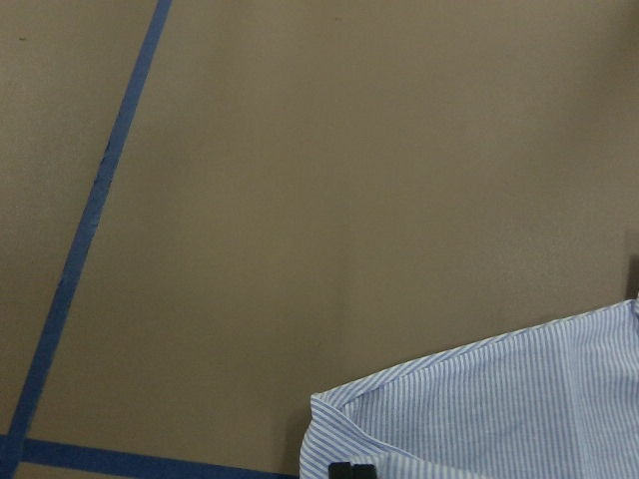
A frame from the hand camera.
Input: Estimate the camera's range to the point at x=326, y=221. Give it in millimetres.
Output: 254
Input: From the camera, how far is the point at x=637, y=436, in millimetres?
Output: 216
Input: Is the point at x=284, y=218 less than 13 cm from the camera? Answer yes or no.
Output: No.
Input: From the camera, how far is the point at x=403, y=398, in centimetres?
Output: 22.1
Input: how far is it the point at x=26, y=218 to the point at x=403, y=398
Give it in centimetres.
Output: 22.2
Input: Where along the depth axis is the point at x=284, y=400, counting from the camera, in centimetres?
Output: 22.0
